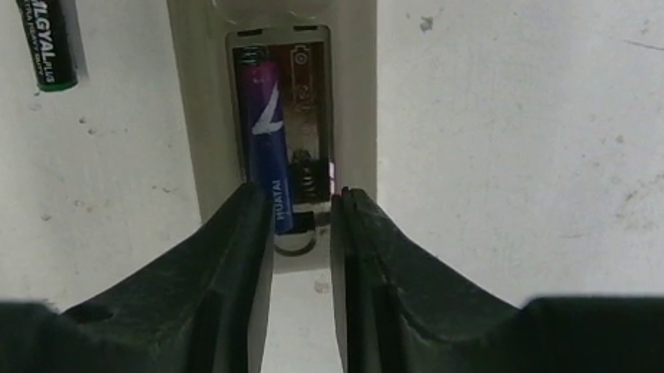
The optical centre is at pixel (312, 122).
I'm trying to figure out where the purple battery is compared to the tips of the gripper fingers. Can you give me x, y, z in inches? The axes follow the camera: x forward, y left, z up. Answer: (-0.2, 0.4, 1.2)
